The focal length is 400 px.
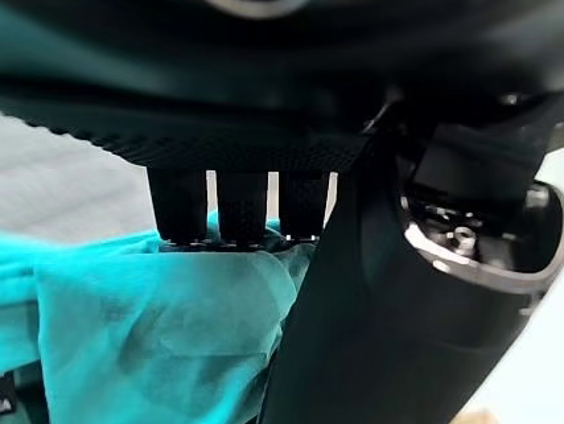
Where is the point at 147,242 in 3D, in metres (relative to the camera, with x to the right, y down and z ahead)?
(-0.041, 0.010, 0.124)

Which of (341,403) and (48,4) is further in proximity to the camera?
(341,403)

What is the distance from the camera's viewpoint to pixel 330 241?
64 mm

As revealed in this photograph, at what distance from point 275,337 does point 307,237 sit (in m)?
0.036

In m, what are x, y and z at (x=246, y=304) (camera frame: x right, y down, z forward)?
(-0.010, 0.027, 0.112)

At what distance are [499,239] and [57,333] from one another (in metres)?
0.109

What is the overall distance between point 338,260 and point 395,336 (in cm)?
1.4

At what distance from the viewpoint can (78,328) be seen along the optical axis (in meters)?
0.106

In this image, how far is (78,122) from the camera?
0.063 metres

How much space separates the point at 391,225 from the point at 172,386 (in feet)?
0.282

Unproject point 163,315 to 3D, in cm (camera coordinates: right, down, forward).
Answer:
(-3.2, 2.8, 10.7)

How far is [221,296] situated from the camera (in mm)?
112

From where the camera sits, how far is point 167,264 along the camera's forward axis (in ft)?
0.363

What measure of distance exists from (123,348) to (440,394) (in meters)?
0.081

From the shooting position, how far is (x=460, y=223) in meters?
0.062

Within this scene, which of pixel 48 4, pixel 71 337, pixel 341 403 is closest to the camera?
pixel 48 4

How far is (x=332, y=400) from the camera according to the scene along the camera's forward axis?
70 mm

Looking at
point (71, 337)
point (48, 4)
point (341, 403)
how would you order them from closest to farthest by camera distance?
1. point (48, 4)
2. point (341, 403)
3. point (71, 337)

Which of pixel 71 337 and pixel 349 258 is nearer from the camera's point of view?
pixel 349 258

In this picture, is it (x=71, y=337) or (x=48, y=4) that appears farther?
(x=71, y=337)

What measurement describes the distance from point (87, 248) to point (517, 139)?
4.15 inches

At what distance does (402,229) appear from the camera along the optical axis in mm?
55

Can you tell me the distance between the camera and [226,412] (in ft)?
0.363
